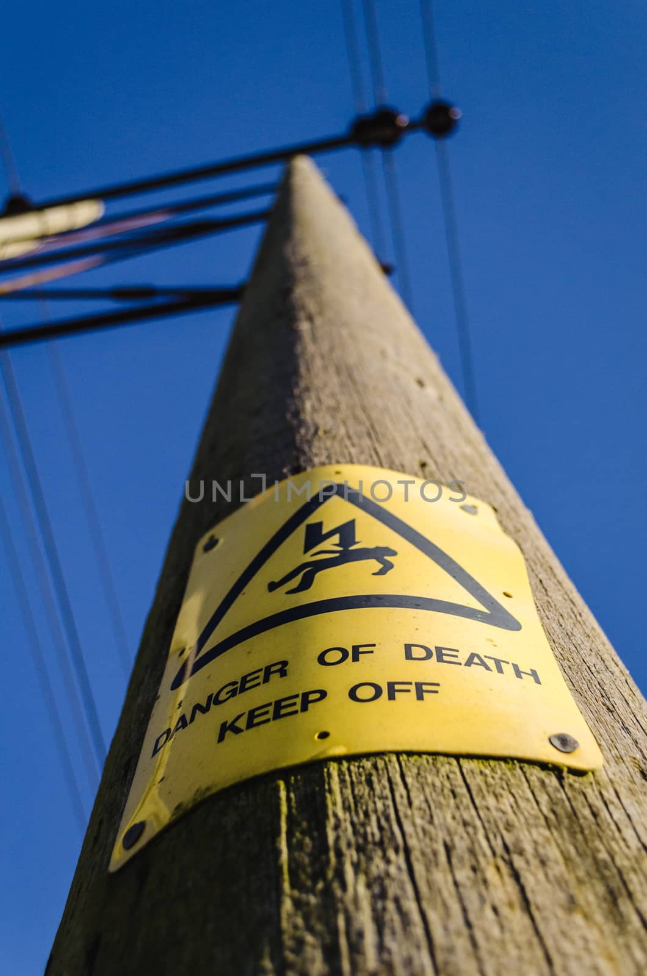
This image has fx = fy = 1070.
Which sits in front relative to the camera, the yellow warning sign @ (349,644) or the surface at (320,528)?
the yellow warning sign @ (349,644)

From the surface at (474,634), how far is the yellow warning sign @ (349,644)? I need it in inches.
2.3 inches

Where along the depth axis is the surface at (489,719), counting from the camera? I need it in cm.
45.1 centimeters

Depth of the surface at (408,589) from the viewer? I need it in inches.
20.2 inches

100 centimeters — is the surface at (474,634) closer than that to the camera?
yep

